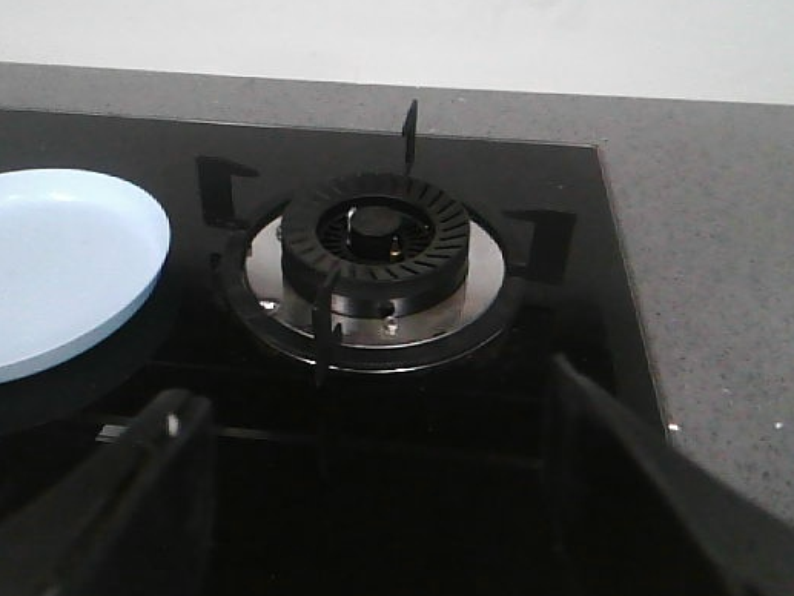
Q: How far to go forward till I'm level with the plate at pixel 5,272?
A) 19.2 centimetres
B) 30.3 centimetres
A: B)
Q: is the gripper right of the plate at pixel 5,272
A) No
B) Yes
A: B)
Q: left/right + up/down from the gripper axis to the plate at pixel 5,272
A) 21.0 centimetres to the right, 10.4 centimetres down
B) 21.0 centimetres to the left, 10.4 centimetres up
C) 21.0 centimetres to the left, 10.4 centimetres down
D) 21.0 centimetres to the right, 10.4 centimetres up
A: C)
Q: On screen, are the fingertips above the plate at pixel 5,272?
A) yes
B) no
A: B)
